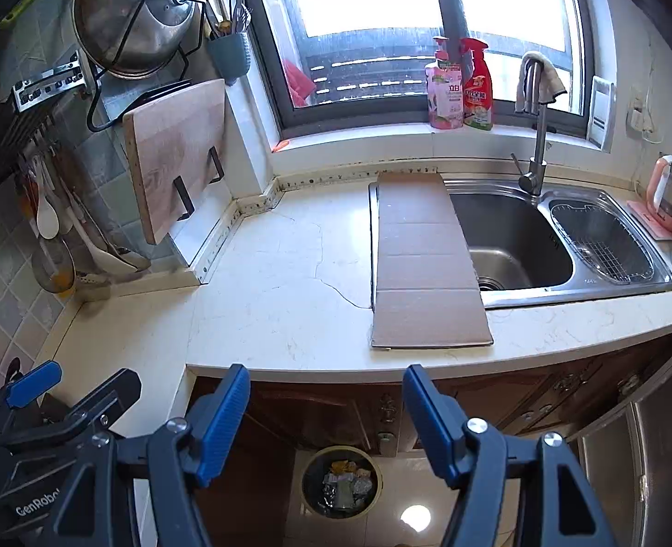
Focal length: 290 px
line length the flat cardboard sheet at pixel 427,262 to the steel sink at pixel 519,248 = 40 centimetres
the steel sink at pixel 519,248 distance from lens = 65 centimetres
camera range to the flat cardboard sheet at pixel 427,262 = 45 centimetres
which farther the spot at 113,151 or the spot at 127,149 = The spot at 113,151
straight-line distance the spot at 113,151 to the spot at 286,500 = 108 centimetres
